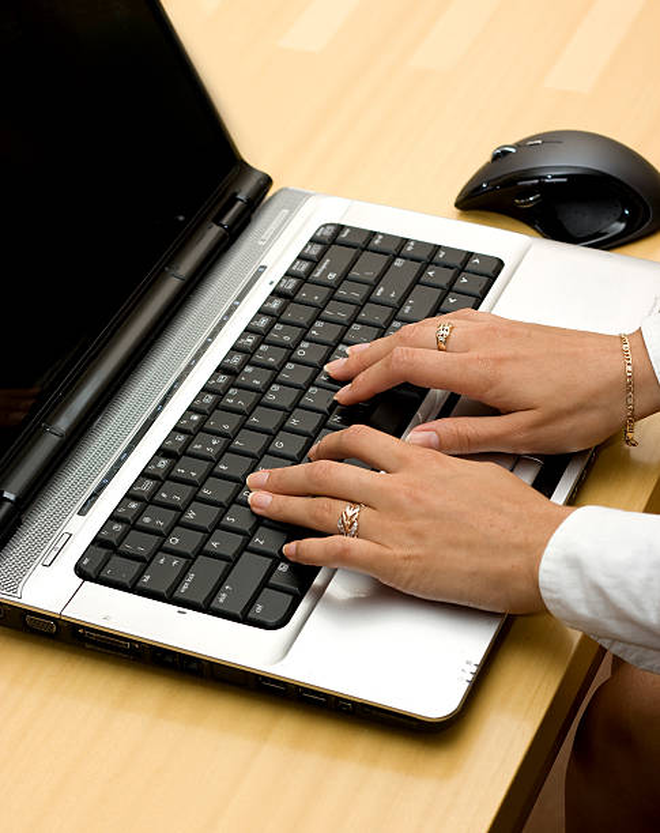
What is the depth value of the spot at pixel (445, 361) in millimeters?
967 mm
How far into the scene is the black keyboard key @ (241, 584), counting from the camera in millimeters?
890 mm
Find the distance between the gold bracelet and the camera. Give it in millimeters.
962 mm
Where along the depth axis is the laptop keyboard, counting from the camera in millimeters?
973 mm
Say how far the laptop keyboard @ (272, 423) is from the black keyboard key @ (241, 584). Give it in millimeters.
118 mm
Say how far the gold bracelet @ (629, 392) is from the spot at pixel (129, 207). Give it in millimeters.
327 mm
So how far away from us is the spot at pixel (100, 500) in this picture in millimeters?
946 mm
